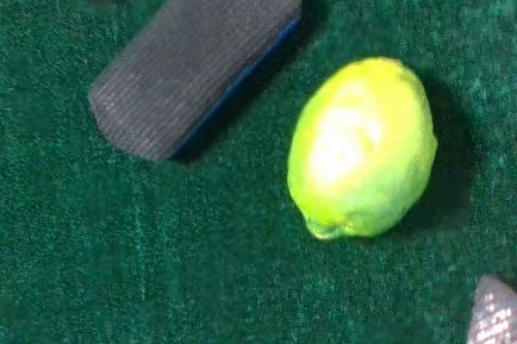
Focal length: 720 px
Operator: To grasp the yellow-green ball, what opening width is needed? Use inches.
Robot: 2.5
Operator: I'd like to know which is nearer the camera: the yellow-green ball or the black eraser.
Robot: yellow-green ball
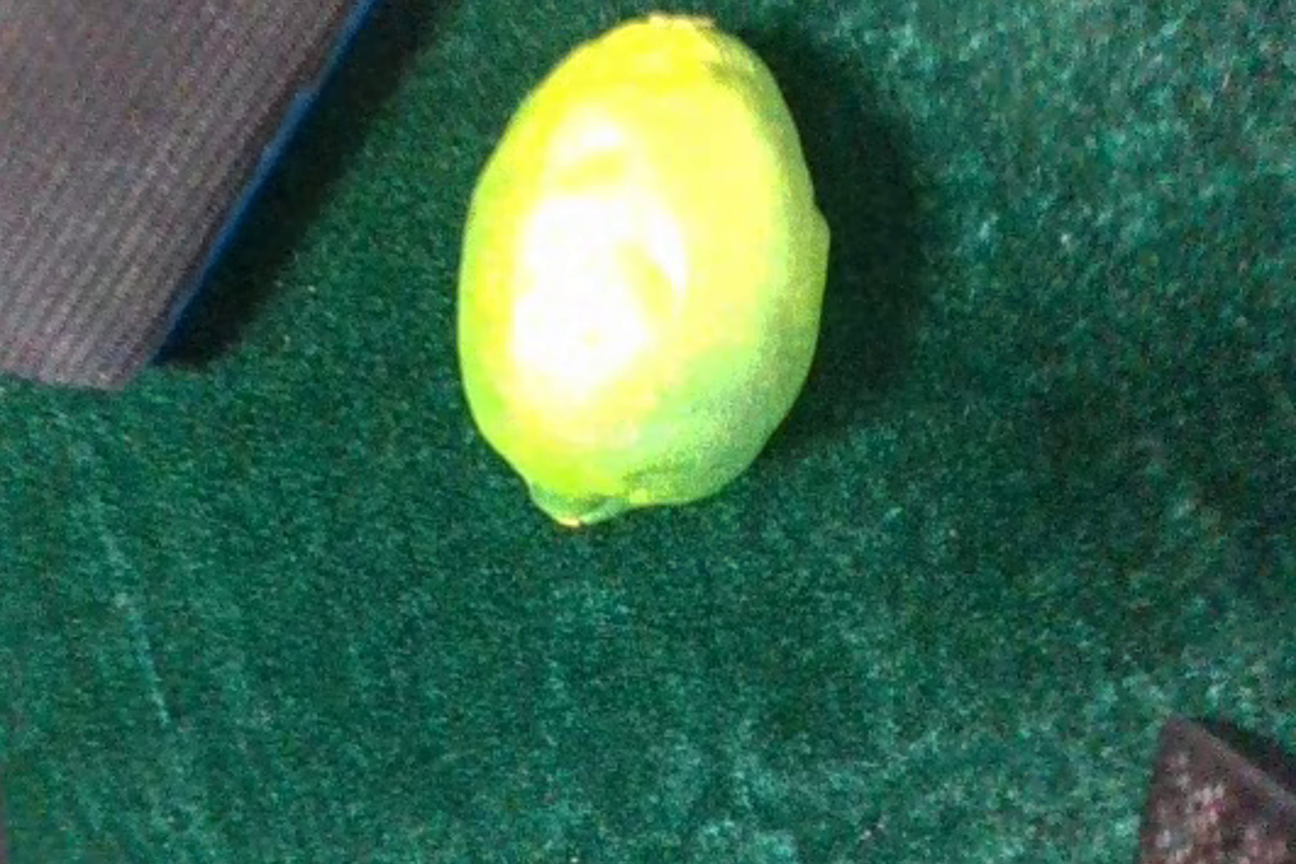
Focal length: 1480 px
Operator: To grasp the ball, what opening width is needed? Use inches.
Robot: 2.4
